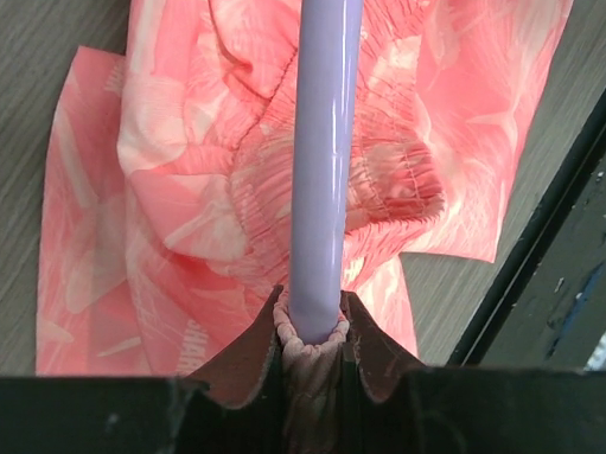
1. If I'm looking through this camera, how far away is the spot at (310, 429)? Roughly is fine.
0.11 m.
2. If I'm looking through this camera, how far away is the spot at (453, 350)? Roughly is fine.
0.34 m.
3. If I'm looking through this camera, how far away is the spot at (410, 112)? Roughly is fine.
0.26 m.
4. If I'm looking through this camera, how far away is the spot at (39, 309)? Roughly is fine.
0.23 m.
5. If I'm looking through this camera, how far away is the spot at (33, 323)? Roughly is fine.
0.23 m.
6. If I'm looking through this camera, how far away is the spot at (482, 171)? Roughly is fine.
0.27 m.
